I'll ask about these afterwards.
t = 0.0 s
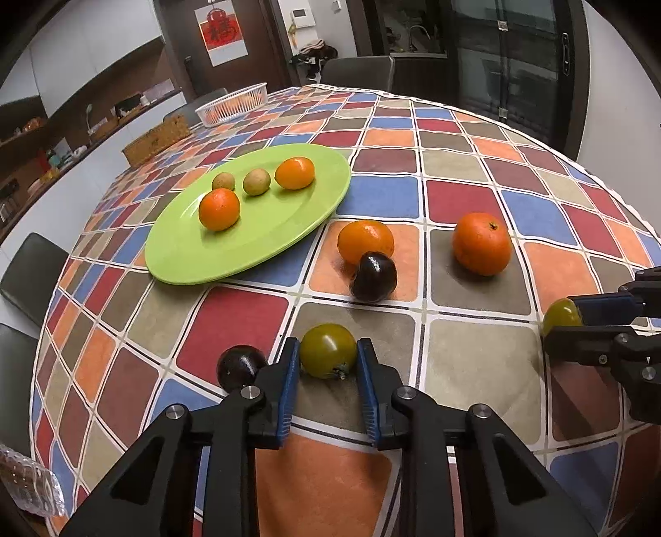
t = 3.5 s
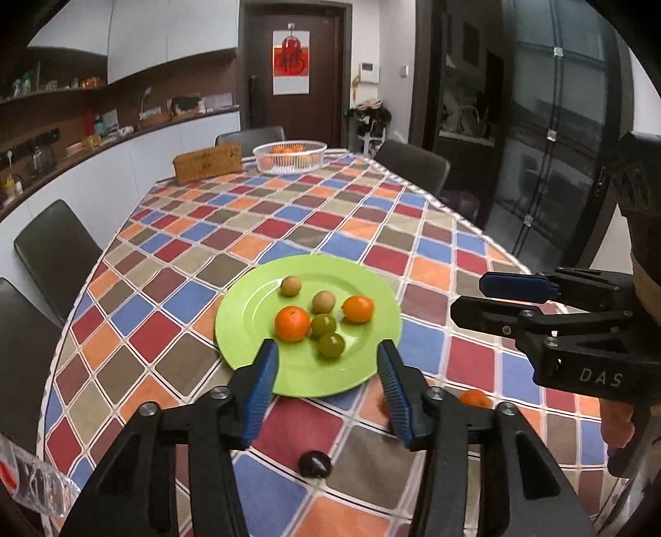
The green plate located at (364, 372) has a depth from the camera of 9.2 inches.
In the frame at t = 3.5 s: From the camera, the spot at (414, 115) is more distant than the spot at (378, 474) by 53.8 inches.
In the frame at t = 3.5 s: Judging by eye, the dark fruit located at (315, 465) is 6.4 inches from the camera.
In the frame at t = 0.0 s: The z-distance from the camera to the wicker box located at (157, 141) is 24.7 inches.
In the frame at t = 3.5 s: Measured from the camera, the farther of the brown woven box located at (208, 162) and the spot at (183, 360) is the brown woven box located at (208, 162).
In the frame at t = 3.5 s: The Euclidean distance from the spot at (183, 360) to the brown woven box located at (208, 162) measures 29.7 inches.
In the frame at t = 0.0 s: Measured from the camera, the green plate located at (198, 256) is 7.6 inches away.
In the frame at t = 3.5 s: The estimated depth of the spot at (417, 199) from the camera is 24.8 inches.
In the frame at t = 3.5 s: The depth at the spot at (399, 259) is 16.2 inches.
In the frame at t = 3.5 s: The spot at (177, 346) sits 10.5 inches from the camera.
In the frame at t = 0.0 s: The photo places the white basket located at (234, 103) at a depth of 23.5 inches.
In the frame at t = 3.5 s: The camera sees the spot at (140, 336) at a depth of 10.7 inches.
